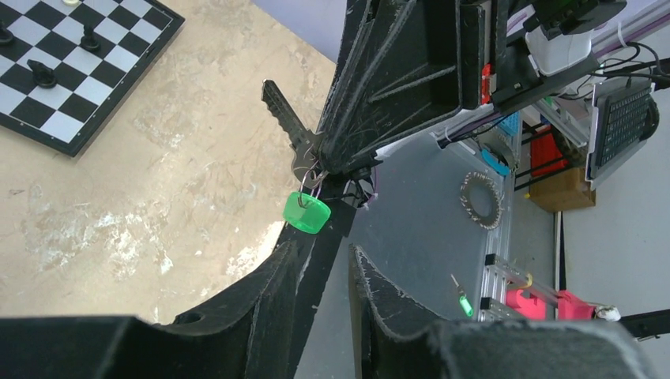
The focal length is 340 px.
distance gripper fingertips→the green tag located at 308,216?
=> About 0.6 in.
